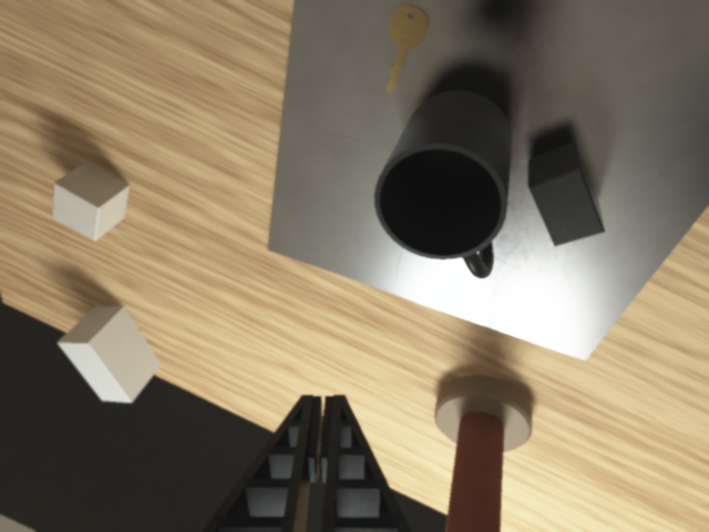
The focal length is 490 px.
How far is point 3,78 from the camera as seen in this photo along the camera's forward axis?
40.2 centimetres

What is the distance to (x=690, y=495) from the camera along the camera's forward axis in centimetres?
47.1

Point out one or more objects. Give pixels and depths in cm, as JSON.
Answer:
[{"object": "key", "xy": [406, 36], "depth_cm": 29.5}, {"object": "mug", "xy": [448, 183], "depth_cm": 34.3}, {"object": "block", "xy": [565, 195], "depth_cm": 28.7}]

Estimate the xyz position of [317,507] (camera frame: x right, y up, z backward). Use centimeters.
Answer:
(-16.9, -109.9, -224.4)

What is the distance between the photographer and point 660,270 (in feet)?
1.128

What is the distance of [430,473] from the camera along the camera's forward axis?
57.0 centimetres

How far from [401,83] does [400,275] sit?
0.155 meters

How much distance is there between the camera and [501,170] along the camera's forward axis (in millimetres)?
254

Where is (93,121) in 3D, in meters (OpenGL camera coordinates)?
(-0.214, 0.118, -0.403)

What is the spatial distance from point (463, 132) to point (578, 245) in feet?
0.483

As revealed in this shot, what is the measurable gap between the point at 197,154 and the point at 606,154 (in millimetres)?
296

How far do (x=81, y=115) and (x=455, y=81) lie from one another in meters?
0.303

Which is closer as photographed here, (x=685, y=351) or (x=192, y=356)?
(x=685, y=351)

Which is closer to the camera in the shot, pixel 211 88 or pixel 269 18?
pixel 269 18

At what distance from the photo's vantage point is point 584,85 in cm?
28.7

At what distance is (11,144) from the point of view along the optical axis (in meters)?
0.444

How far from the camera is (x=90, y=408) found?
2.288 metres
